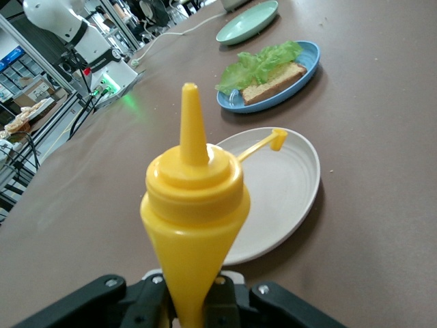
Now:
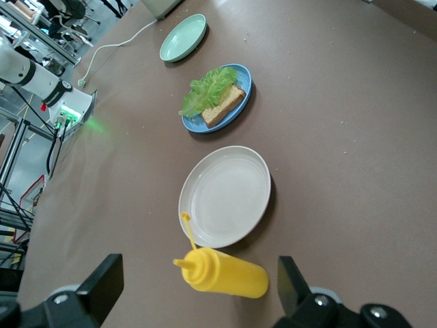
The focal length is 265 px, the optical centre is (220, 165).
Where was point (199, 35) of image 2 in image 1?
[265, 19]
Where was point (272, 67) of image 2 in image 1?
[353, 48]
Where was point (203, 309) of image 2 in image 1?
out of view
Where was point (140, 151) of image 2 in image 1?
[159, 126]
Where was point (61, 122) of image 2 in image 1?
[99, 91]
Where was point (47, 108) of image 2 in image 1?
[90, 73]
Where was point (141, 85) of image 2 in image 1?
[187, 66]
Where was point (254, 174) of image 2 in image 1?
[294, 171]
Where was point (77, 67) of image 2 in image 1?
[138, 52]
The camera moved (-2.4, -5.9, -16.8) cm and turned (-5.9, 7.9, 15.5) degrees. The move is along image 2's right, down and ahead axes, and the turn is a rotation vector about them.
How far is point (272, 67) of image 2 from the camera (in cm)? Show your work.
Same point in image 1: (353, 48)
Lens distortion: small
With the camera's turn undone = (353, 48) rotated by (5.9, -7.9, -15.5) degrees = (277, -6)
Shift in y = -6 - 67 = -73 px
Pixels from centre = -6 - 165 = -171 px
Depth = (focal length * move down - pixels from centre * move ahead) / shift = (265 * (-5.9) - (-171) * (-16.8)) / (-73) = (-1563.5 - 2872.8) / (-73) = -4436.3 / (-73) = 60.8 cm
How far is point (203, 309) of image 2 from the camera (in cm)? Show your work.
Same point in image 1: out of view, so can't triangulate
Depth by eye: about 42.1 cm
